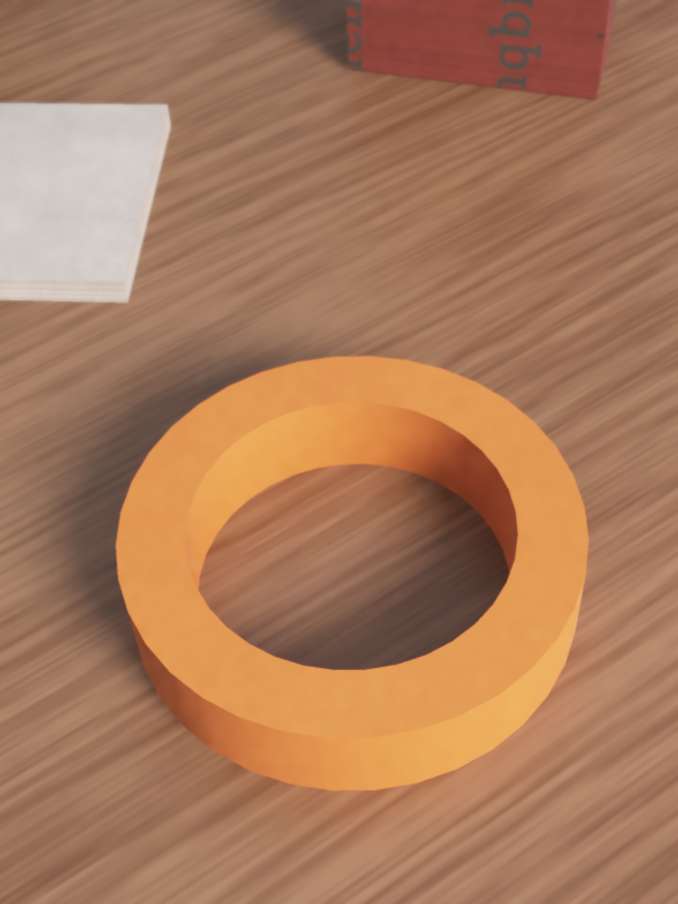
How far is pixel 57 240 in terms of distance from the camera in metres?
0.40

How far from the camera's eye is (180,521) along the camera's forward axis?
0.31 m

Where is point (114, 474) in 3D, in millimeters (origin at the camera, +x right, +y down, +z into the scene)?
(-59, 6, 347)

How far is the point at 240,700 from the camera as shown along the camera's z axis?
27.6cm

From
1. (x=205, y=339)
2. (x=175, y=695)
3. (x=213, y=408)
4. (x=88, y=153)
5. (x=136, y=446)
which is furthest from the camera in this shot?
(x=88, y=153)

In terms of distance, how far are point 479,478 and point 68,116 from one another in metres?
0.20

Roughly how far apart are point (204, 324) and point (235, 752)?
0.14 meters

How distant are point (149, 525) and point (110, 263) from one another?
0.11 meters

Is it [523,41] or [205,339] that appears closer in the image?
[205,339]

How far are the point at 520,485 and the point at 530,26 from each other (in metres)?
0.19

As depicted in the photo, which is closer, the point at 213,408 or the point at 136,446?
the point at 213,408

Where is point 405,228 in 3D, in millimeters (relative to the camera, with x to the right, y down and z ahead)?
(20, -68, 405)

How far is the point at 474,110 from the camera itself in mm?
442

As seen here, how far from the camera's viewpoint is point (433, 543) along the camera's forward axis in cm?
32.9

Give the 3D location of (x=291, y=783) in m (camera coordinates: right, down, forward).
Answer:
(-0.010, 0.072, 0.289)

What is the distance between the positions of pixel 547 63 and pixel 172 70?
0.13 m

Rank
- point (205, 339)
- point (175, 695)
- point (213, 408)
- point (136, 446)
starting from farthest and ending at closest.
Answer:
point (205, 339) > point (136, 446) > point (213, 408) > point (175, 695)

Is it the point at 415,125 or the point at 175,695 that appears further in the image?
the point at 415,125

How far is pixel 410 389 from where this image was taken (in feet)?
1.08

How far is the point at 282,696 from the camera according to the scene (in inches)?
10.87

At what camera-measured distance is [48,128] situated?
0.43m

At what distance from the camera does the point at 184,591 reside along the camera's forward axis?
0.29 m
